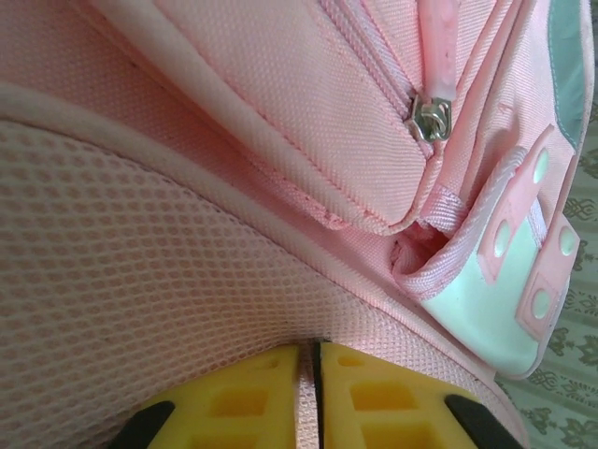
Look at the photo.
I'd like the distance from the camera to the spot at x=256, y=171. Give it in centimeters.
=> Roughly 7.6 cm.
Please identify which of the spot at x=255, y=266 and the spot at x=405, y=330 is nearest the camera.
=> The spot at x=255, y=266.
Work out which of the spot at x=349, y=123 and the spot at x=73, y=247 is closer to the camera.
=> The spot at x=73, y=247.
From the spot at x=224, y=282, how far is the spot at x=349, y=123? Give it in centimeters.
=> Roughly 4.2 cm.
